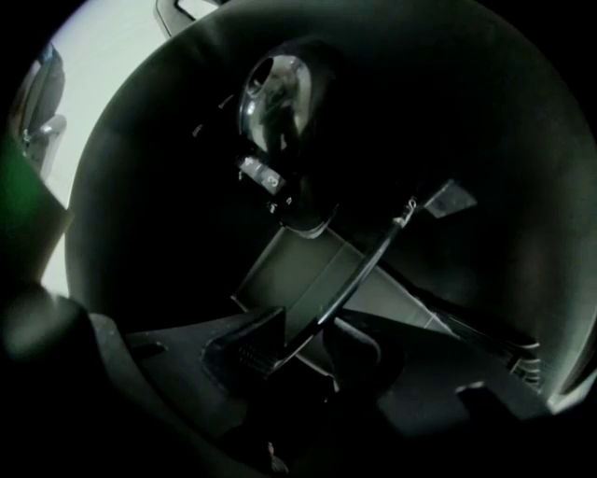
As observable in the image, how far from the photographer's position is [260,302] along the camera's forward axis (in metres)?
0.29

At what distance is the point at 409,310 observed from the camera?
248 mm

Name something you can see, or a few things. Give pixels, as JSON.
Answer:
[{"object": "glass shelf", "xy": [307, 272]}]

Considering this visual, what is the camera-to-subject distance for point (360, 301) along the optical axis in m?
0.27

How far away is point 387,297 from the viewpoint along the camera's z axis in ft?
0.85

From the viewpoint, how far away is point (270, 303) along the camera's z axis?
0.950 ft

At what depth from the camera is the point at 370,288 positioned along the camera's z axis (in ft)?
0.87

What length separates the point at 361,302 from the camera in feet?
0.87
